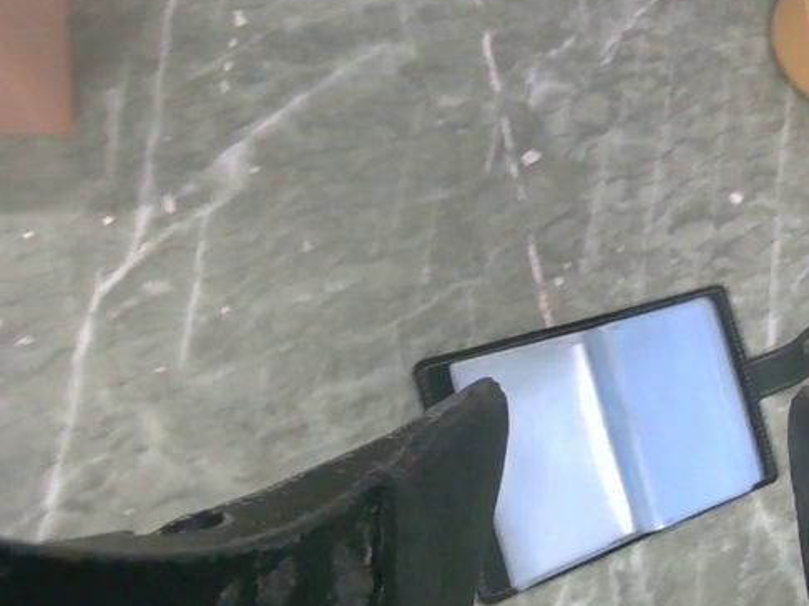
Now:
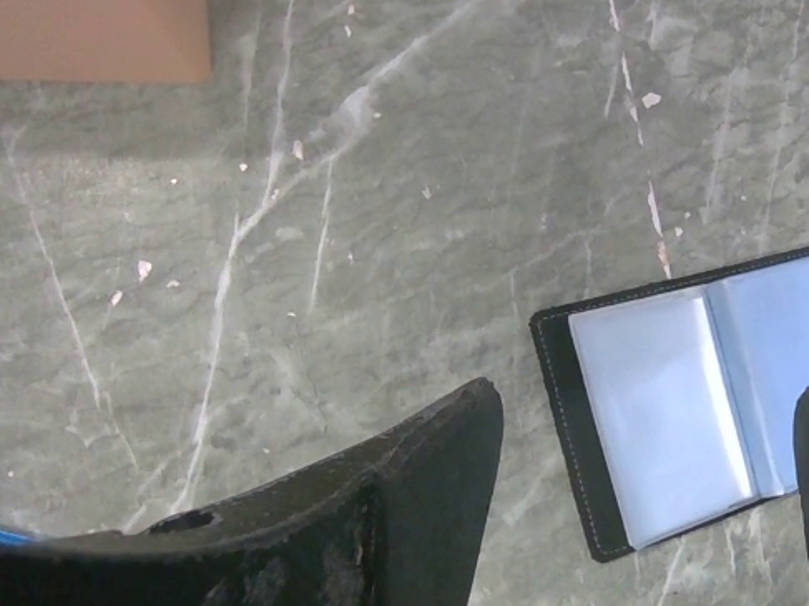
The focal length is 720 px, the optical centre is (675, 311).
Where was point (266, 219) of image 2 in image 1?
[133, 274]
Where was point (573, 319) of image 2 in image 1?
[456, 367]
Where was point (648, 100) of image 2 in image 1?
[528, 158]
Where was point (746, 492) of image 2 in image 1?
[628, 528]
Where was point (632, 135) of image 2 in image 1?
[512, 190]
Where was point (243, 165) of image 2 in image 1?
[108, 218]
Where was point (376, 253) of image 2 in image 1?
[252, 306]
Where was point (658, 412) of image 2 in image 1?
[541, 455]
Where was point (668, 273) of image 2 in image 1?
[549, 320]
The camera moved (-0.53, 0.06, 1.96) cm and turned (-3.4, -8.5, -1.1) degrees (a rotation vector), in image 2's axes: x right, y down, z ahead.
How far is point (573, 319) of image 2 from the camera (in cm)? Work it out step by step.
In image 1: (456, 367)
Lens distortion: small
With the camera's turn undone = (456, 367) rotated by (3.4, 8.5, 1.1) degrees = (568, 320)
Parallax in x = 568 − 573 = -5 px, too small to triangulate
Depth by eye ≈ 28.8 cm
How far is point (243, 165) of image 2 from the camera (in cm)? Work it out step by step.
In image 1: (108, 218)
Lens distortion: too large to triangulate
Depth by eye ≈ 26.5 cm
